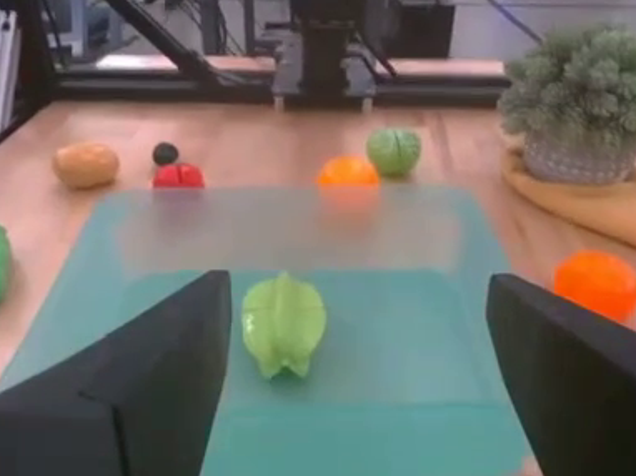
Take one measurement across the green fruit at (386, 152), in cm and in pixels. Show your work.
Physical size ≈ 4.9 cm
Edge pixels: (367, 152), (420, 152)
Size in pixels = 420 - 367 = 53 px
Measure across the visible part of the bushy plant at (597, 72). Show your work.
Physical size ≈ 9.5 cm
Edge pixels: (597, 27), (597, 147)
Size in pixels = 147 - 27 = 120 px
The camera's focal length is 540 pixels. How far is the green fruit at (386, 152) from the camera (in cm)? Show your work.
Depth = focal length · physical size / size in pixels = 540 · 4.9 / 53 = 49.9 cm
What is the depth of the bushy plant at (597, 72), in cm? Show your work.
Depth = focal length · physical size / size in pixels = 540 · 9.5 / 120 = 42.8 cm
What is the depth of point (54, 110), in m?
0.656
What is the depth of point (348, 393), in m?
0.311
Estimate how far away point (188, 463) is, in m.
0.082
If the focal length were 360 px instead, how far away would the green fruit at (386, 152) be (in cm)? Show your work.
Depth = focal length · physical size / size in pixels = 360 · 4.9 / 53 = 33.3 cm
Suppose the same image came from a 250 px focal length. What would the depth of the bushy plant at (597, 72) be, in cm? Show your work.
Depth = focal length · physical size / size in pixels = 250 · 9.5 / 120 = 19.8 cm
